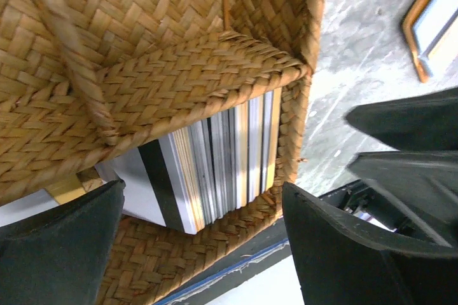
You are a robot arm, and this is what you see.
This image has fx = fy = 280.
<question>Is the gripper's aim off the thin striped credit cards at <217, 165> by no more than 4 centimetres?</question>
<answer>yes</answer>
